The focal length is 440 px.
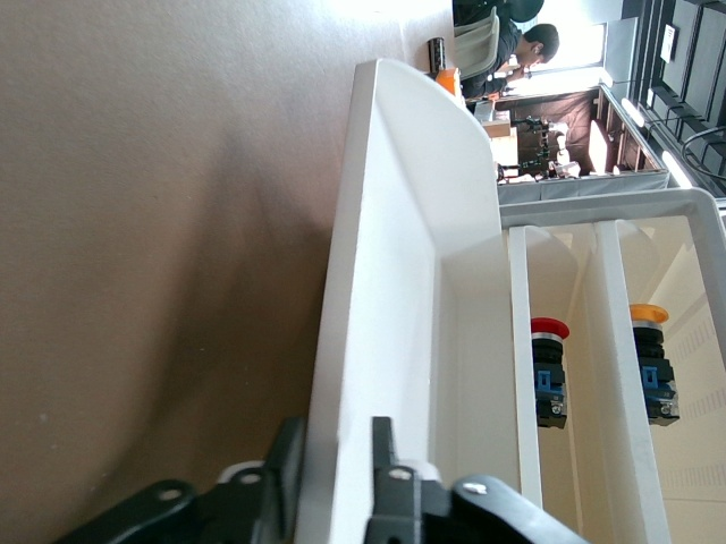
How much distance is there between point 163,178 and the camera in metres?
0.20

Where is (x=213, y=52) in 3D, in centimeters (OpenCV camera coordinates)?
(-8.2, -12.1, 23.5)

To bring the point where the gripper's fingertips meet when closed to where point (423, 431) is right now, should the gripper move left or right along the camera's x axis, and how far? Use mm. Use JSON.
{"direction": "right", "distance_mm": 49}

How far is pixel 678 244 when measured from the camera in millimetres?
347

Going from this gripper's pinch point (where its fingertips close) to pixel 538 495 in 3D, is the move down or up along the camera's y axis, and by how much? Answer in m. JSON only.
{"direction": "down", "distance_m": 0.074}

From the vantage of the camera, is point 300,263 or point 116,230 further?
point 300,263

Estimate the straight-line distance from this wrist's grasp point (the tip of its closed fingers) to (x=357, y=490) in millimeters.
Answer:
37

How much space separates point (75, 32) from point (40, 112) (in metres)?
0.04

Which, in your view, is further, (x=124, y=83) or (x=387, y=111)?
(x=387, y=111)

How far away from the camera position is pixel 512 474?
0.30 meters

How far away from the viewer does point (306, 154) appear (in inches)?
13.33

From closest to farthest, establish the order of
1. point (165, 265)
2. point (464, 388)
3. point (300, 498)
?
point (300, 498), point (165, 265), point (464, 388)

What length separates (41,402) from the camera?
0.14 meters

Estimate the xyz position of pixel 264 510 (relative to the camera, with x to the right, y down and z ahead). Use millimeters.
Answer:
(-24, 55, 102)

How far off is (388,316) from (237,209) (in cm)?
10.7

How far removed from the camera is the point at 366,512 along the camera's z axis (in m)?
0.19

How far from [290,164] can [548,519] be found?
272 mm

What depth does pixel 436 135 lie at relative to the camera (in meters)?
0.28

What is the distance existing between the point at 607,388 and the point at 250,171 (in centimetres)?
28.0

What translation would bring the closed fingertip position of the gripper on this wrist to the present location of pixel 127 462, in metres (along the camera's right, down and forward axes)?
(-0.085, 0.012, 0.010)

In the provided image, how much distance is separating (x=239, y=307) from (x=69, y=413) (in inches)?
4.22

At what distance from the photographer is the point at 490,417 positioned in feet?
1.06

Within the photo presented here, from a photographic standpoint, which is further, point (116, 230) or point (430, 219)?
point (430, 219)

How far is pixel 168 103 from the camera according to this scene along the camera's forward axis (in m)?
0.20

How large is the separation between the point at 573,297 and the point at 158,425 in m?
0.37

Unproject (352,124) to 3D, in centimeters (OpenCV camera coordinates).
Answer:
(-0.7, -7.4, 21.3)

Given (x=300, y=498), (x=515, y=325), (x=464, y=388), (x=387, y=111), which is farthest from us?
(x=464, y=388)
